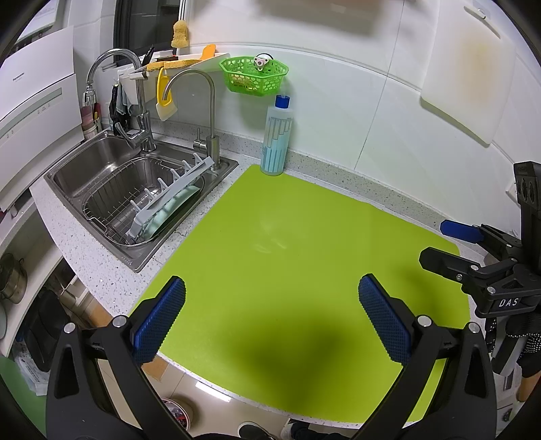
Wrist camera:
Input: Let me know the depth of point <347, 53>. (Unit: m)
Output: I'd say 0.327 m.
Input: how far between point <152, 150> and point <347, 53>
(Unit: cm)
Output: approx 63.8 cm
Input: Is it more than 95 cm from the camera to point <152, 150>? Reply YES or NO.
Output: NO
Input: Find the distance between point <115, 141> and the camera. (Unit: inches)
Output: I'd say 26.6 in.
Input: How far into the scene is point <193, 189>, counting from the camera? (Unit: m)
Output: Estimated at 0.408 m.
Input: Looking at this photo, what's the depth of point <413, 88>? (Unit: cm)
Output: Close to 31.3 cm.
